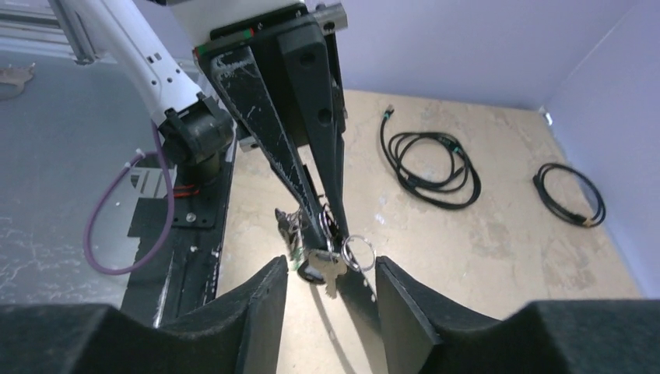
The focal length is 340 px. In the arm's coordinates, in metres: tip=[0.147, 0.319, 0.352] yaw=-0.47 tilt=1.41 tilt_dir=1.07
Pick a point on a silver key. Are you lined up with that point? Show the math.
Silver key: pixel (326, 262)
Going straight down, the gripper lands at: (285, 359)
Gap right in the picture ≈ 0.007 m
Gap up in the picture ≈ 0.018 m
Picture right, in the arm's axes = (cos(yaw), sin(yaw)) = (cos(-0.47), sin(-0.47)) = (0.892, -0.453)
Picture up, in the arm's axes = (-sin(yaw), cos(yaw)) = (0.453, 0.892)
Move = gap right · picture right + gap up · picture up = 0.007 · (0.892, -0.453) + 0.018 · (0.453, 0.892) = (0.014, 0.013) m
Goal = tip + move = (0.147, 0.319) + (0.014, 0.013) = (0.161, 0.332) m
Length of the move = √(0.014² + 0.013²) = 0.019 m
Lined up (within 0.02 m)? 0.019 < 0.02, so yes
